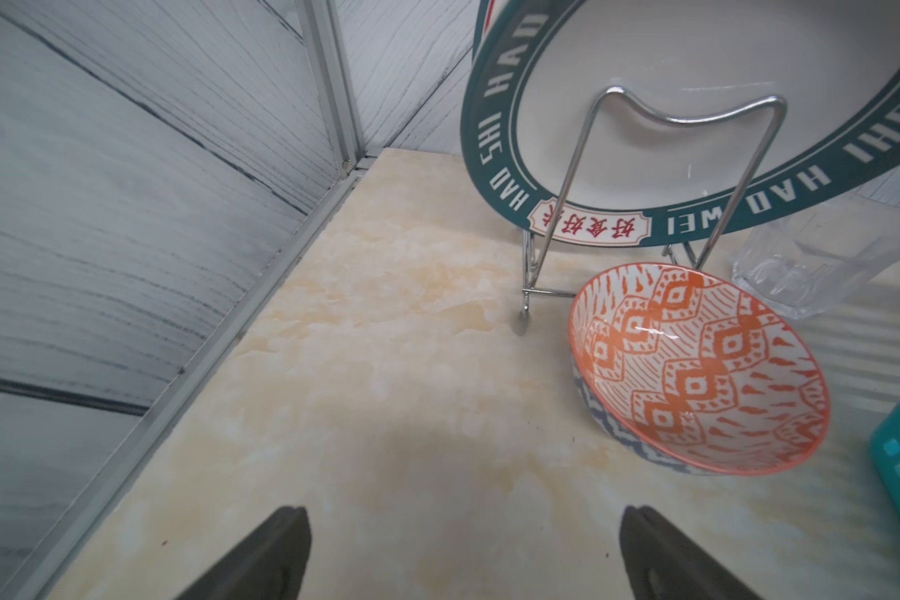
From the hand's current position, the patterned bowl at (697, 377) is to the right.
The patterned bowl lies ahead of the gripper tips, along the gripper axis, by 10.6 centimeters.
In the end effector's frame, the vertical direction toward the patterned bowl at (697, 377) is down.
